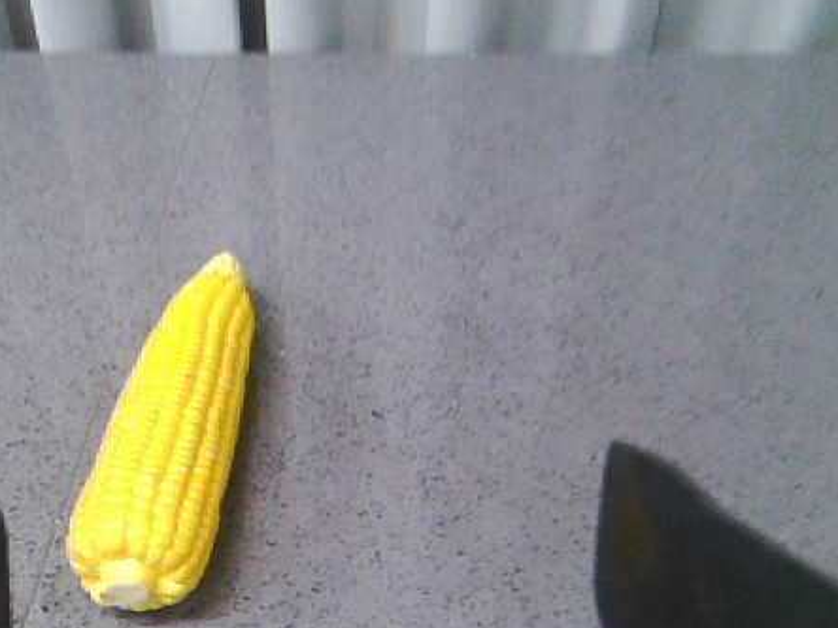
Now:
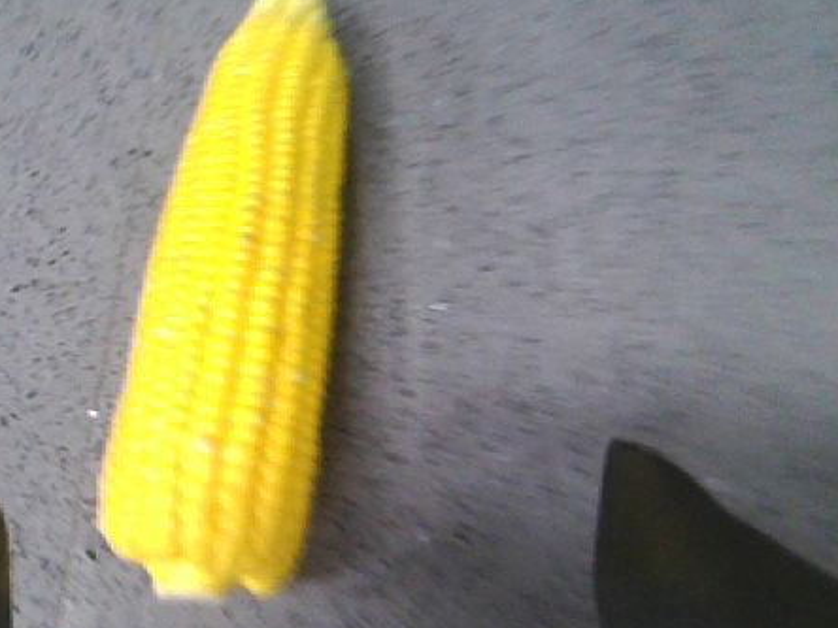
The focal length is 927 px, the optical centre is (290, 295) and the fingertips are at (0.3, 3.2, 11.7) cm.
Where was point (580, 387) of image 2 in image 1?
[398, 501]
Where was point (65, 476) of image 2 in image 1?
[31, 559]
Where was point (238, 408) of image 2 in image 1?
[173, 463]
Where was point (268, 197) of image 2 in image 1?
[202, 358]
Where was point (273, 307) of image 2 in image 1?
[200, 414]
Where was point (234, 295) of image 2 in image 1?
[176, 404]
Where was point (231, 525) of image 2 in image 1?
[162, 527]
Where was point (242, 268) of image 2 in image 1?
[182, 391]
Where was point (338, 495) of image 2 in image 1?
[231, 566]
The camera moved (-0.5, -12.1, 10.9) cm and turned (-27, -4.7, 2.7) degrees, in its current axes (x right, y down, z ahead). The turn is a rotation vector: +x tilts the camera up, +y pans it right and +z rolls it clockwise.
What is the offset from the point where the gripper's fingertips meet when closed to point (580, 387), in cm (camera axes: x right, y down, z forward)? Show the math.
Same point in image 1: (398, 501)
Lens distortion: small
Corrected for the turn = (398, 501) rotated by (27, 4.7, -2.7) degrees = (478, 48)
Parallax in y = 48 − 387 = -339 px
Pixels from centre = 48 − 295 = -247 px
Depth = (focal length × move down − pixels from centre × move ahead) / parallax = (927 × (-12.1) − (-247) × 10.9) / (-339) = (-11216.7 − (-2692.3)) / (-339) = -8524.4 / (-339) = 25.1 cm
Right of the camera = (x − centre x) × depth / focal length = (580 − 290) × 25.1 / 927 = 7.9 cm
Down from the camera = (y − centre y) × depth / focal length = (387 − 295) × 25.1 / 927 = 2.5 cm
Offset = (right, down, depth) − fingertips = (7.9, 2.5, 25.1) − (0.3, 3.2, 11.7) = (7.6, -0.7, 13.4) cm
Is that point where the fingertips would close? no
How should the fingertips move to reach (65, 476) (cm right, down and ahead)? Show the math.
Same point in image 1: (31, 559)
Lens distortion: small
Corrected for the turn = (31, 559) rotated by (27, 4.7, -2.7) degrees = (119, 122)
Parallax in y = 122 − 476 = -354 px
Pixels from centre = 122 − 295 = -173 px
Depth = (focal length × move down − pixels from centre × move ahead) / parallax = (927 × (-12.1) − (-173) × 10.9) / (-354) = (-11216.7 − (-1885.7)) / (-354) = -9331 / (-354) = 26.4 cm
Right of the camera = (x − centre x) × depth / focal length = (65 − 290) × 26.4 / 927 = -6.4 cm
Down from the camera = (y − centre y) × depth / focal length = (476 − 295) × 26.4 / 927 = 5.2 cm
Offset = (right, down, depth) − fingertips = (-6.4, 5.2, 26.4) − (0.3, 3.2, 11.7) = (-6.7, 2.0, 14.7) cm
Is that point where the fingertips would close? no
